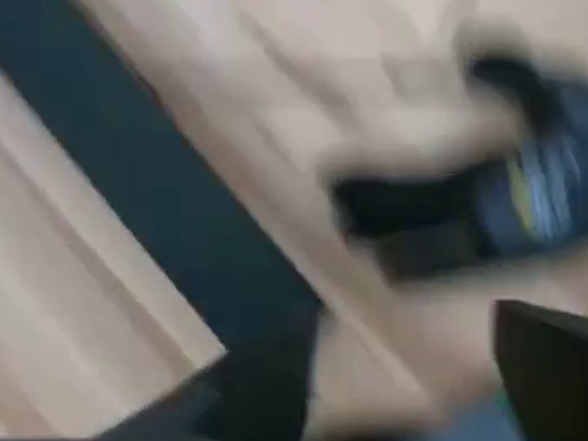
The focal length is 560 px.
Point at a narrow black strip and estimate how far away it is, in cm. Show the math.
Position in the image: (176, 205)
Opposite edges: (59, 141), (136, 78)
Size in the image = √((136 - 59)² + (141 - 78)²) = 99 px
Real size ≈ 5.9 cm
Depth = focal length × real size / size in the image = 560 × 5.9 / 99 = 33.4 cm
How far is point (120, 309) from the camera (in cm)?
32.6
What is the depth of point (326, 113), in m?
0.328
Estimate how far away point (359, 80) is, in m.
0.328
